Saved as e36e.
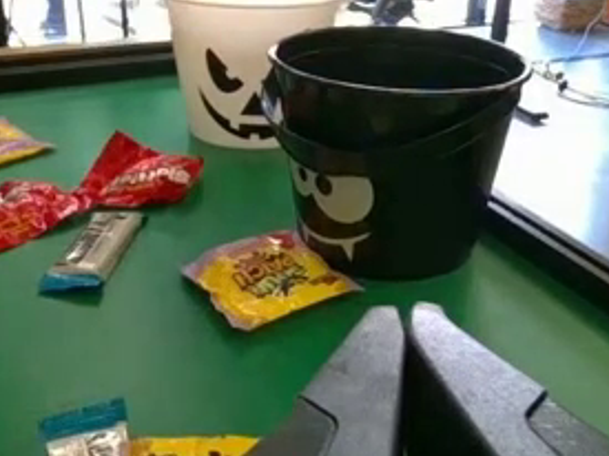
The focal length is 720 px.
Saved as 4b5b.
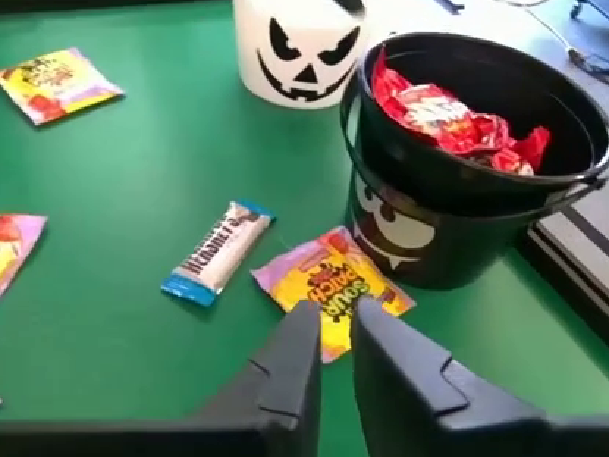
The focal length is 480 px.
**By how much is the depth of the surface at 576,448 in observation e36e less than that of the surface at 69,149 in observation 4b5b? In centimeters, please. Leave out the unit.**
29.4

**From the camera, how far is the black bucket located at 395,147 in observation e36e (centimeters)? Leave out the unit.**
35.5

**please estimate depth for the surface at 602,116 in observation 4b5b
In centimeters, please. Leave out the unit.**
28.5

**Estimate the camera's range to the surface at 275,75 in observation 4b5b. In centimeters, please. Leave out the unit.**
41.7

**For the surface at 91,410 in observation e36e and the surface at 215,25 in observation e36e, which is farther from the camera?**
surface at 215,25 in observation e36e

